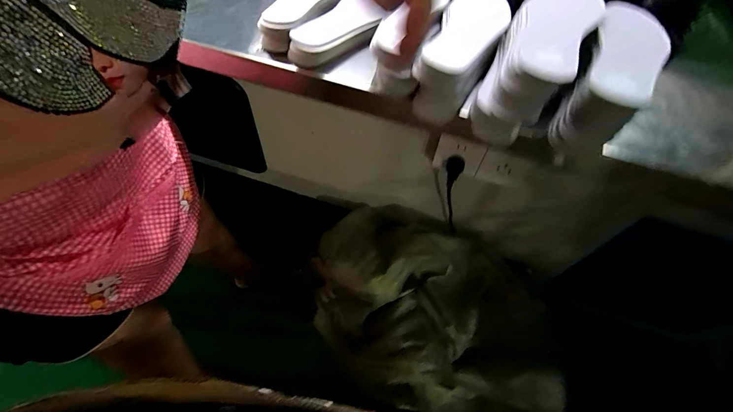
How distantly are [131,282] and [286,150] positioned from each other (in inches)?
19.90

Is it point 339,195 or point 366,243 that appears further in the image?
point 339,195

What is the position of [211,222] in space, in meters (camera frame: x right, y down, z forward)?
(-0.352, 0.037, 0.716)

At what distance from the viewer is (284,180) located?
0.944 meters

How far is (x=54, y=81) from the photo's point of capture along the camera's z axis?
0.499 feet

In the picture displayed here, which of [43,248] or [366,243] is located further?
[366,243]

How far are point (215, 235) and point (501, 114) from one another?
64.9 centimetres

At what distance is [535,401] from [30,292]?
87.3 centimetres

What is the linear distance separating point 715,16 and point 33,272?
128.9 centimetres

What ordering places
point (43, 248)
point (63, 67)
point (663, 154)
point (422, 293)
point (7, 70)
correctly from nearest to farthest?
point (7, 70), point (63, 67), point (43, 248), point (663, 154), point (422, 293)

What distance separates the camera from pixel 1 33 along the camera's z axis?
0.416ft

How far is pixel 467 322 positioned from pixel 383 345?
0.685ft

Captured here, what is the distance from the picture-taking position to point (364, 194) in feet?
2.901

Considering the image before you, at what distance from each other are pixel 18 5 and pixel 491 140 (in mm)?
363

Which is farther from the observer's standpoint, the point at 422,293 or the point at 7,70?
the point at 422,293

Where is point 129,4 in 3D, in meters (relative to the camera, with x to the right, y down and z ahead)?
(-0.131, -0.112, 0.175)

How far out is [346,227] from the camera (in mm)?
762

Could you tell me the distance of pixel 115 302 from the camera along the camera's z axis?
413 mm

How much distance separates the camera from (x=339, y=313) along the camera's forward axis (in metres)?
0.732

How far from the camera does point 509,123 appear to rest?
0.338m

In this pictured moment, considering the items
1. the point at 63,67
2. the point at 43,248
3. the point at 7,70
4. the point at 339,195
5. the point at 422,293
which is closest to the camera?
the point at 7,70

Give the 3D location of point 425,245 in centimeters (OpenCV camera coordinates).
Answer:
(12.7, 8.5, 67.6)

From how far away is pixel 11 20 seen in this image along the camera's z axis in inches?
5.04
